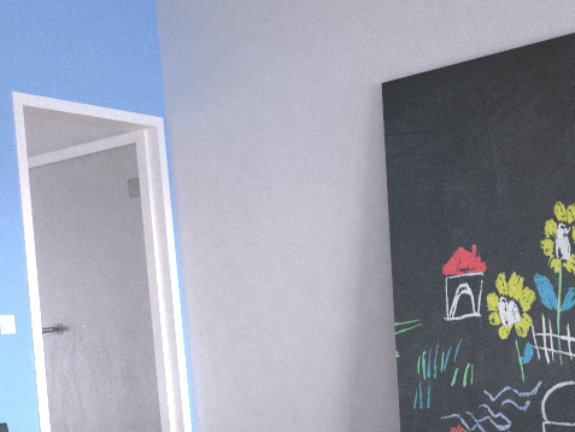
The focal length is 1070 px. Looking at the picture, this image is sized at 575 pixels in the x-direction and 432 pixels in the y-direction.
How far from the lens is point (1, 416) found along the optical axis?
4403mm

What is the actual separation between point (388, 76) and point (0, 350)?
82.7 inches

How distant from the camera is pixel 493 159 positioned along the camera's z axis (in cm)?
452

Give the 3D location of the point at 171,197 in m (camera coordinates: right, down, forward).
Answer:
(-0.61, -0.10, 5.57)

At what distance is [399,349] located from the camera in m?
4.63

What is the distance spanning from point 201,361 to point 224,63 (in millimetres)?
1513

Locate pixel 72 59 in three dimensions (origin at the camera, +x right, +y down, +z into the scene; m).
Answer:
(-1.03, -0.75, 5.11)

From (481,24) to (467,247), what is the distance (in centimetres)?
95

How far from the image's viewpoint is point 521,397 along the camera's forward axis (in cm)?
430

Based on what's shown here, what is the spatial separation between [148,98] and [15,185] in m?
1.10

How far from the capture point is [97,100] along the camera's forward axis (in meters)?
5.21

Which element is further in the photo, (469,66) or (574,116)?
(469,66)

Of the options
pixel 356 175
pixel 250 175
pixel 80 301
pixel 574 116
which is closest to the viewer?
pixel 574 116

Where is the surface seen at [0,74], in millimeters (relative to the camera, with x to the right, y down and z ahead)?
(-1273, -630, 4708)

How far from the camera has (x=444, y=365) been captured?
4508mm

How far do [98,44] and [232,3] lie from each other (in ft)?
2.30

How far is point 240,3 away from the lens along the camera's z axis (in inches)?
212

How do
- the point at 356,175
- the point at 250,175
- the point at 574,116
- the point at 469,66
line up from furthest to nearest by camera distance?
the point at 250,175, the point at 356,175, the point at 469,66, the point at 574,116

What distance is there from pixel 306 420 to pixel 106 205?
1600mm

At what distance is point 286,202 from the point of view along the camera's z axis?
518 cm

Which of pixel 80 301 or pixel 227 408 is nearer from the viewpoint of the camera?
pixel 227 408

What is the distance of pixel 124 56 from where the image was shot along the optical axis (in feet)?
17.8

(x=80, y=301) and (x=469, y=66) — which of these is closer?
(x=469, y=66)
